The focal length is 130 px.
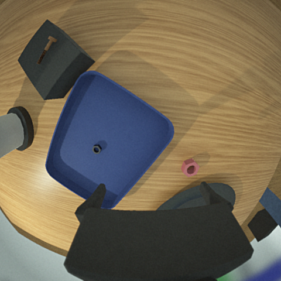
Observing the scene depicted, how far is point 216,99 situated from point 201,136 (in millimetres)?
64

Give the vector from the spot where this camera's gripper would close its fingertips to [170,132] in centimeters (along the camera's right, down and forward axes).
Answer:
(2.6, -6.4, 3.8)

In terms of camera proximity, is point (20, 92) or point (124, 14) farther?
point (20, 92)

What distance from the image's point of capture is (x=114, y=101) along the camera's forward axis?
0.549ft

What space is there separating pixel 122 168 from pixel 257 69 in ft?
1.030

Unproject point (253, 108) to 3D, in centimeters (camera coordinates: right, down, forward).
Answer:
(21.0, -6.1, 16.6)

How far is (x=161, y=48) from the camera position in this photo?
14.4cm

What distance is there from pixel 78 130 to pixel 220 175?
10.63 inches

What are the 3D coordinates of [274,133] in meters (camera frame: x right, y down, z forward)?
(0.312, -0.017, 0.180)

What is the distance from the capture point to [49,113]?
0.175 meters

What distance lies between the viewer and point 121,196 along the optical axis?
0.198 meters

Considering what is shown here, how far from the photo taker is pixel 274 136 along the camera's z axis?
0.182m

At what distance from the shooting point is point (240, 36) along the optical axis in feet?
0.400

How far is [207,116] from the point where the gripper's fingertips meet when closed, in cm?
13.4

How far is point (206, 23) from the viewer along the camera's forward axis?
4.80 inches

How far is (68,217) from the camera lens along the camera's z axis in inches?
10.42

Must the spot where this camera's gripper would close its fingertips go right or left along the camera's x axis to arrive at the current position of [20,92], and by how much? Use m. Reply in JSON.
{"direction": "left", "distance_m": 0.250}

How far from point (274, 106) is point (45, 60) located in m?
0.412

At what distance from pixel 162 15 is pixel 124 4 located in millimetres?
63

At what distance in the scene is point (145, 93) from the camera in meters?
0.166

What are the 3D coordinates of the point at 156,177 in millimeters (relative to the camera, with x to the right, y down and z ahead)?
(27, 62, 210)

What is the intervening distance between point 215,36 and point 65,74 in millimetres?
226
